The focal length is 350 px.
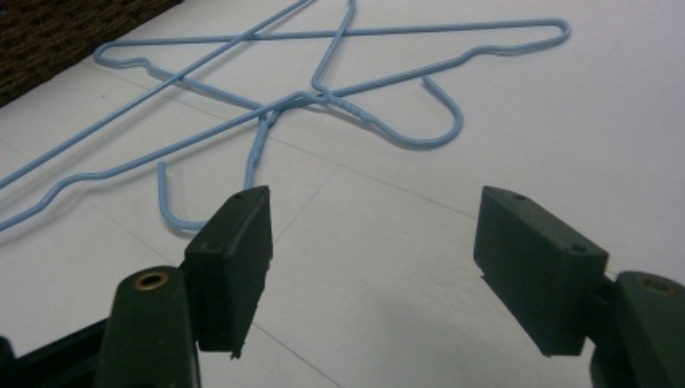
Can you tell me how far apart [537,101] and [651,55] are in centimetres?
8.7

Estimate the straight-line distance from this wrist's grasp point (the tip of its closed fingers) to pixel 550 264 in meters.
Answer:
0.054

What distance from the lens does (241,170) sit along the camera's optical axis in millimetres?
205

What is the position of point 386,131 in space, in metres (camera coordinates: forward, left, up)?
(0.207, -0.027, 0.036)

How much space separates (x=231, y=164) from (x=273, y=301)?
3.68 inches

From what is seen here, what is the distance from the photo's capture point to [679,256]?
142mm

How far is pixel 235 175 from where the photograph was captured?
20.3cm

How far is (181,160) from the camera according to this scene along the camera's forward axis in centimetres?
21.7

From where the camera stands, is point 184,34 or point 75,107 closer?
point 75,107

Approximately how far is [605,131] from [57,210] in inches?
12.27

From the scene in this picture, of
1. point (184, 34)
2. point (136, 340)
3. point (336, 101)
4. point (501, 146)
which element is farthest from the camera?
point (184, 34)

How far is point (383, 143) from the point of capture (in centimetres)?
20.4

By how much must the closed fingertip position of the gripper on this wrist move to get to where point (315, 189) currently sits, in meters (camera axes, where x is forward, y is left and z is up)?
(0.076, 0.023, 0.008)

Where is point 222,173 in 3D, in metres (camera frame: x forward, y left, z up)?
(0.205, 0.070, 0.011)

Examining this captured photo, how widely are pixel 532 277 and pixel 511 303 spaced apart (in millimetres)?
12

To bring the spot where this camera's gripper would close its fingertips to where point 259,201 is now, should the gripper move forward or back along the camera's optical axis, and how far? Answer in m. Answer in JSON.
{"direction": "back", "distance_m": 0.023}

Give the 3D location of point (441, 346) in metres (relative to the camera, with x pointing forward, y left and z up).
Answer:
(0.132, -0.038, -0.058)

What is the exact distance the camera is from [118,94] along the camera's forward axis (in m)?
0.275

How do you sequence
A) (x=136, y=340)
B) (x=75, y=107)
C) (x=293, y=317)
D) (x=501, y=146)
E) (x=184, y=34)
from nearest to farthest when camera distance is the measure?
(x=136, y=340), (x=293, y=317), (x=501, y=146), (x=75, y=107), (x=184, y=34)

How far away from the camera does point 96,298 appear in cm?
16.4

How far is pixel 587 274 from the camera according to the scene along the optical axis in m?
0.066

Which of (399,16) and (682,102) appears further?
(399,16)

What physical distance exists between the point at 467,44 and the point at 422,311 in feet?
0.666

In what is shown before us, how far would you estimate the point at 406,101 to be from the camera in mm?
225

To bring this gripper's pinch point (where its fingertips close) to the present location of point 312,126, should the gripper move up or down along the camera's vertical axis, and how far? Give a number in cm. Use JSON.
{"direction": "up", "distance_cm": 4.8}

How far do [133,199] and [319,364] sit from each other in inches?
5.67

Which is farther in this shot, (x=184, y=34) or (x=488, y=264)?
(x=184, y=34)
